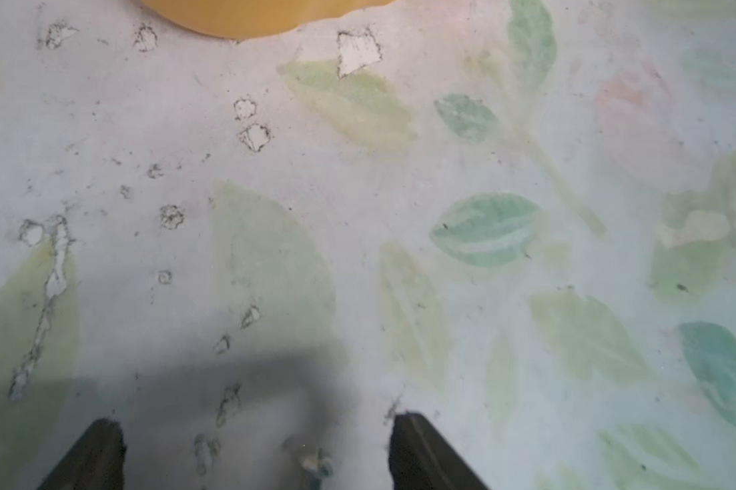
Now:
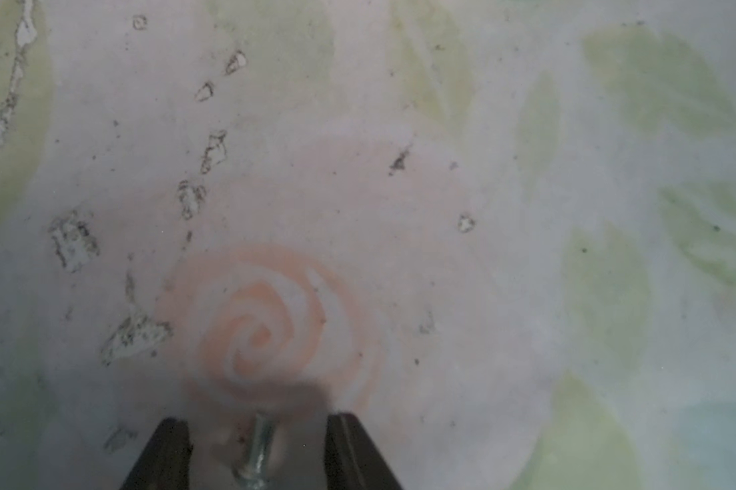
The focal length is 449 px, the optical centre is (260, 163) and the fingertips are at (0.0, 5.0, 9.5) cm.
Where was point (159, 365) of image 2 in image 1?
out of view
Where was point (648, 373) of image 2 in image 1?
out of view
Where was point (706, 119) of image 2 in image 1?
[625, 368]
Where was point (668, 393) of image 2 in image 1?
out of view
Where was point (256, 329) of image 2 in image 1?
out of view
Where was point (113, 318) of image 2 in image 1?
out of view
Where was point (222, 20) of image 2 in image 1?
[239, 277]
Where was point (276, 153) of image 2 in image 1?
[285, 404]
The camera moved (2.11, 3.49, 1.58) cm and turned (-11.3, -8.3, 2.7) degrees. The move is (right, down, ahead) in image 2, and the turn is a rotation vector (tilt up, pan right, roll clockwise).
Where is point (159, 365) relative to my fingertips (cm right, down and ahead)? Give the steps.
In image 1: out of view, so can't triangulate
Depth by eye ~ 9.6 cm
Right of the camera ~ -2.2 cm
Down from the camera ~ 4.0 cm
From the fingertips = (right, down, depth) - fingertips = (-2.2, 4.0, 9.6) - (0.0, 5.0, 9.5) = (-2.2, -1.0, 0.1) cm
Between the fingers? maybe
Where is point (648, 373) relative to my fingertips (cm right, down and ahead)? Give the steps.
In image 1: out of view, so can't triangulate
Depth by eye ~ 9.9 cm
Right of the camera ~ 8.6 cm
Down from the camera ~ 4.3 cm
From the fingertips = (right, down, depth) - fingertips = (8.6, 4.3, 9.9) - (0.0, 5.0, 9.5) = (8.6, -0.7, 0.4) cm
Between the fingers? no
